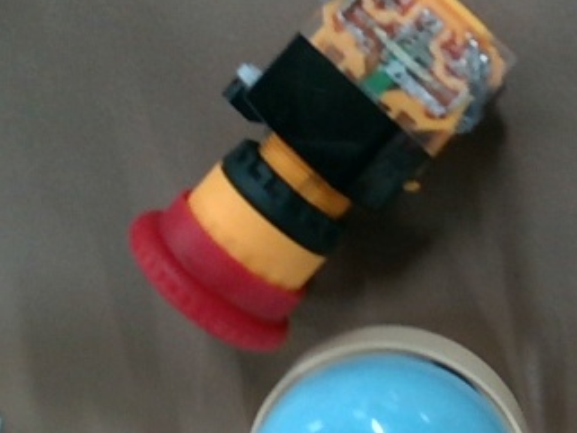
In the comparison between the surface at (26, 6) and the red-capped emergency-stop button seen at (310, 187), the closer to the camera is the red-capped emergency-stop button seen at (310, 187).
The estimated depth of the surface at (505, 338) from the camera is 14.8cm.
The red-capped emergency-stop button seen at (310, 187) and the surface at (505, 338) are 5.7cm apart.
A straight line from the surface at (484, 164) to the surface at (130, 24) would be 8.6cm long.
The picture puts the surface at (130, 24) at a depth of 16.6cm.
